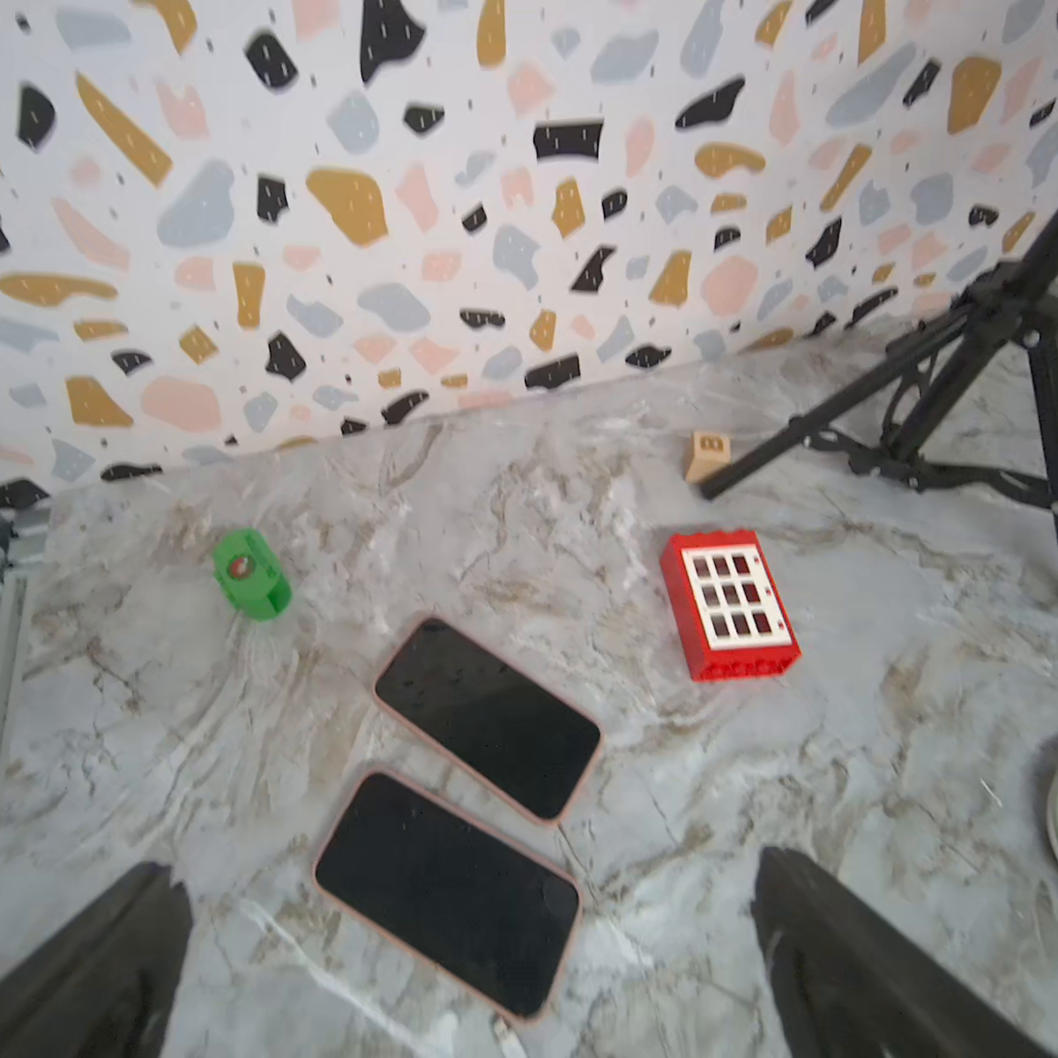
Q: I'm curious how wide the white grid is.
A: Around 54 millimeters
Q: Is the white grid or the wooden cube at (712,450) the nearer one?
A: The white grid
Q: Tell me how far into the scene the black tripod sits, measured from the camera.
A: Around 367 millimeters
